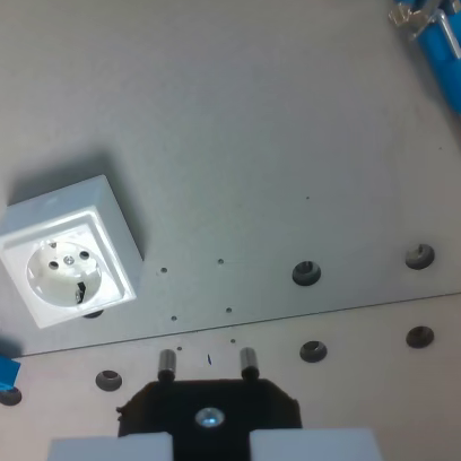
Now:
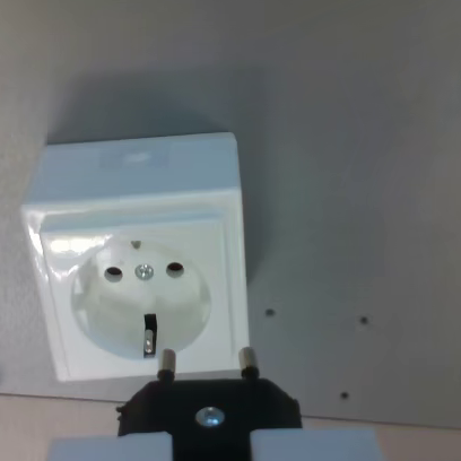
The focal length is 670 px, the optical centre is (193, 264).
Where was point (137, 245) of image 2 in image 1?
[53, 246]
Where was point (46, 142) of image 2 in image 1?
[8, 205]
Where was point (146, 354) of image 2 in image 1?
[78, 302]
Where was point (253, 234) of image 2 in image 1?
[136, 226]
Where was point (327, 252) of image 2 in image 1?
[181, 226]
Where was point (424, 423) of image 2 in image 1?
[284, 316]
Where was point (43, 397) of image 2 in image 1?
[52, 352]
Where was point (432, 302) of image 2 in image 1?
[254, 240]
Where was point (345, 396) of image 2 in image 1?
[229, 310]
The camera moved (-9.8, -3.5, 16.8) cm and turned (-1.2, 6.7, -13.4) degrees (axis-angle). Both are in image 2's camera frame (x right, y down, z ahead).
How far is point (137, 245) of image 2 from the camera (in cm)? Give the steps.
Match in image 1: (53, 246)
Lens distortion: small
Corrected for the turn = (53, 246) rotated by (1.2, -6.7, 13.4) degrees = (-21, 189)
Disparity in x = -21 - 137 = -158 px
Pixels from centre = -21 - 193 = -214 px
Depth = (focal length · move right - pixels from centre · move ahead) / disparity = (670 · (-9.8) - (-214) · 16.8) / (-158) = (-6566 - (-3595.2)) / (-158) = -2970.8 / (-158) = 18.8 cm
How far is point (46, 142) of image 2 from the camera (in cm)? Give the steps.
Match in image 1: (8, 205)
Lens distortion: small
Corrected for the turn = (8, 205) rotated by (1.2, -6.7, 13.4) degrees = (-58, 136)
Disparity in x = -58 - 46 = -104 px
Pixels from centre = -58 - 193 = -251 px
Depth = (focal length · move right - pixels from centre · move ahead) / disparity = (670 · (-9.8) - (-251) · 16.8) / (-104) = (-6566 - (-4216.8)) / (-104) = -2349.2 / (-104) = 22.6 cm
